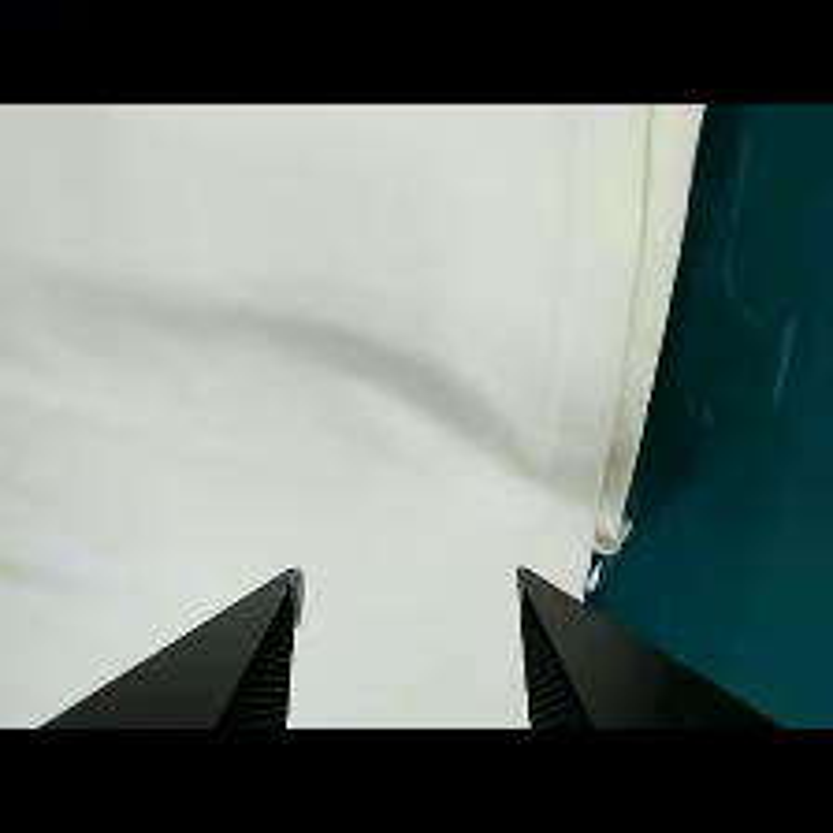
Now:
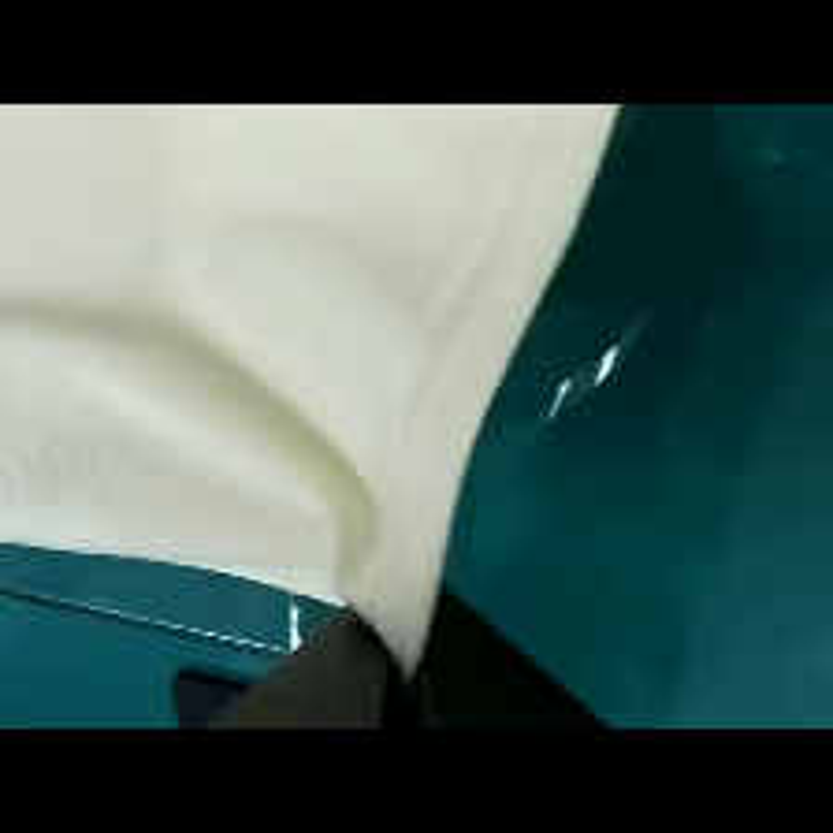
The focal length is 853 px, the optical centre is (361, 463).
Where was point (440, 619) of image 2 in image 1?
on the gripper
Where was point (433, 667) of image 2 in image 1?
on the gripper
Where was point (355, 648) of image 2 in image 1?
on the gripper
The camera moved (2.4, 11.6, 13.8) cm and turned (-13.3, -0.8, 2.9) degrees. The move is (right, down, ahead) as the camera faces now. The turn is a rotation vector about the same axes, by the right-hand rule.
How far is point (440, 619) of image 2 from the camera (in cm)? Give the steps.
In image 1: it moves with the camera, so can't triangulate
Depth by eye ≈ 13.7 cm
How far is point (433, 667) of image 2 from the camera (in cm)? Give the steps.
In image 1: it moves with the camera, so can't triangulate
Depth by eye ≈ 12.2 cm
